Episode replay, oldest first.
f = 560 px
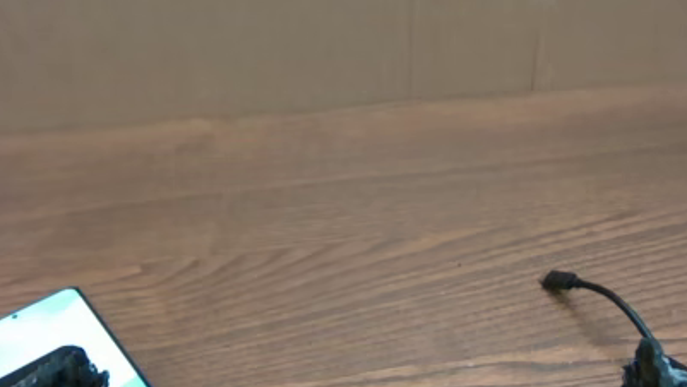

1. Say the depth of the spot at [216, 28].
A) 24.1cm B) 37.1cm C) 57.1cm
C
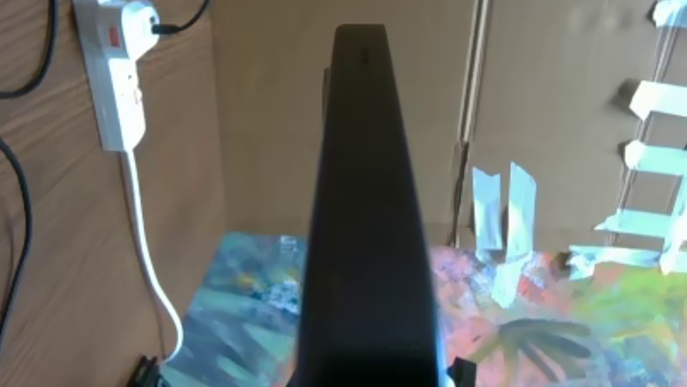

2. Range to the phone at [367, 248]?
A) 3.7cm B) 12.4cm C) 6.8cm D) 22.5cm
C
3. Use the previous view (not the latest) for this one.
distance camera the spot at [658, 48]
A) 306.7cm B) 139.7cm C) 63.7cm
C
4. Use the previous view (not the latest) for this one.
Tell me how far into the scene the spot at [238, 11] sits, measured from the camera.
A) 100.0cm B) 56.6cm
B
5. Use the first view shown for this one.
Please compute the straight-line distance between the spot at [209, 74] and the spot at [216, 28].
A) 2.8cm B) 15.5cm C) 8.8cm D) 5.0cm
D
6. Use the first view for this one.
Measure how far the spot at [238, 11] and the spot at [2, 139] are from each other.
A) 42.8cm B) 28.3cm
B
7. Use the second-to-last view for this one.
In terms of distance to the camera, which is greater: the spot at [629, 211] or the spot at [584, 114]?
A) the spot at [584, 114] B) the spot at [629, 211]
A
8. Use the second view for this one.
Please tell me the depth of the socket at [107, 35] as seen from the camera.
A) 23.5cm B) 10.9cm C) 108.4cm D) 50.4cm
D
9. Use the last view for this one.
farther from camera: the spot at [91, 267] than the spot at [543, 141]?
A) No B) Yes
A
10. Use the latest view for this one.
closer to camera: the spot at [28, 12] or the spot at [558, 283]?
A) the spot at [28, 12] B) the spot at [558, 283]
A
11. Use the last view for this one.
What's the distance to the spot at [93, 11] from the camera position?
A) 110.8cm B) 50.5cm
B
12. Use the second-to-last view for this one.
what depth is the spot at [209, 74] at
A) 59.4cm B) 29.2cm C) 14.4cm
A
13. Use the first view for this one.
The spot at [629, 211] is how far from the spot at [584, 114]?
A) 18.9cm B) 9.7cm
A
